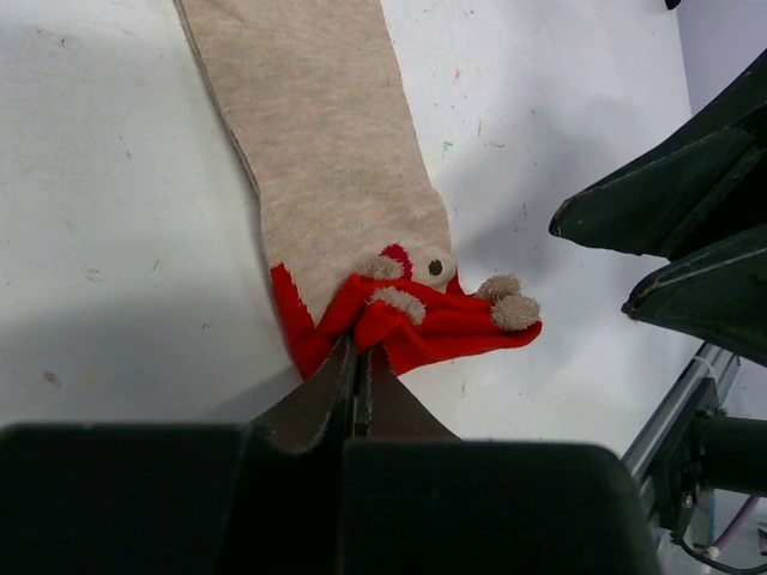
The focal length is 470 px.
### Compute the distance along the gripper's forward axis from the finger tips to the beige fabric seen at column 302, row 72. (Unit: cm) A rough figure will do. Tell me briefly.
Around 7 centimetres forward.

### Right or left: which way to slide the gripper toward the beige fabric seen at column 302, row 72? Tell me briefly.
Left, no doubt.

